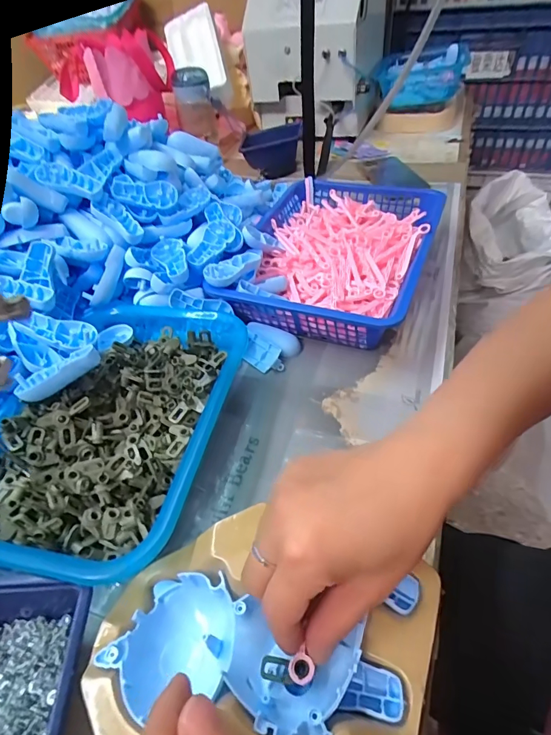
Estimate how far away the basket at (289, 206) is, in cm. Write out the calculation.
Edge pixels: (203, 284), (418, 284)
Actual size ≈ 26.8 cm
Size in pixels = 418 - 203 = 215 px
Focal length ≈ 420 px
Distance = focal length · actual size / size in pixels = 420 · 26.8 / 215 = 52.4 cm
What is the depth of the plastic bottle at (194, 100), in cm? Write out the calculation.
Edge pixels: (187, 67), (202, 139)
Actual size ≈ 14.4 cm
Size in pixels = √((202 - 187)² + (139 - 67)²) = 74 px
Distance = focal length · actual size / size in pixels = 420 · 14.4 / 74 = 81.7 cm
